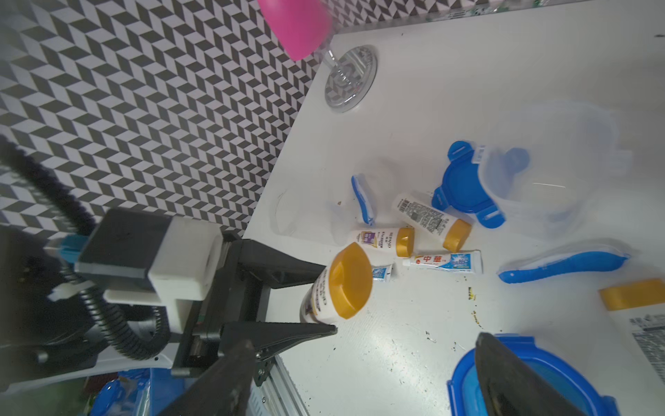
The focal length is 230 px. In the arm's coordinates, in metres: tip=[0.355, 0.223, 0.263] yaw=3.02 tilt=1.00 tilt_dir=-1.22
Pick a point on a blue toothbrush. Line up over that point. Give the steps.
Blue toothbrush: at (561, 266)
Going straight down, the gripper lands at: (472, 331)
Error right in the image ≈ 0.097 m
Error up in the image ≈ 0.060 m
Image right, in the arm's axes = (cos(yaw), sin(yaw)) = (cos(3.02), sin(3.02)) = (-0.993, 0.121)
Image up, in the arm's axes = (-sin(yaw), cos(yaw)) = (-0.121, -0.993)
Move = error right × image right + error up × image up = 0.097 × (-0.993, 0.121) + 0.060 × (-0.121, -0.993) = (-0.104, -0.048) m
Target = tip + move = (0.355, 0.223) + (-0.104, -0.048) = (0.251, 0.175) m
Length of the move = √((-0.104)² + (-0.048)²) = 0.115 m
Lined up before moving (within 0.02 m)? 0.115 ≥ 0.02, so no
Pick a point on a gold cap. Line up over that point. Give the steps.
Gold cap: at (338, 284)
Going straight down, the gripper lands at: (472, 331)
Error right in the image ≈ -0.033 m
Error up in the image ≈ 0.030 m
Image right, in the arm's axes = (cos(yaw), sin(yaw)) = (cos(3.02), sin(3.02)) = (-0.993, 0.121)
Image up, in the arm's axes = (-sin(yaw), cos(yaw)) = (-0.121, -0.993)
Move = error right × image right + error up × image up = -0.033 × (-0.993, 0.121) + 0.030 × (-0.121, -0.993) = (0.029, -0.034) m
Target = tip + move = (0.355, 0.223) + (0.029, -0.034) = (0.384, 0.189) m
Length of the move = √(0.029² + (-0.034)²) = 0.045 m
Lined up before moving (within 0.02 m)? 0.045 ≥ 0.02, so no
